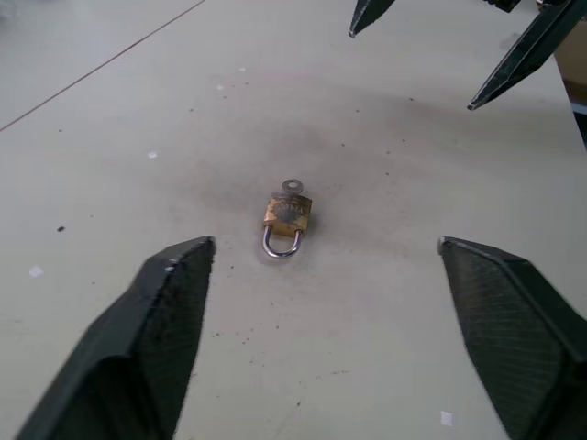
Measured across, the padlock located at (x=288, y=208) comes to 2.3 centimetres.
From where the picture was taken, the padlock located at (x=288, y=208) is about 19.4 centimetres away.
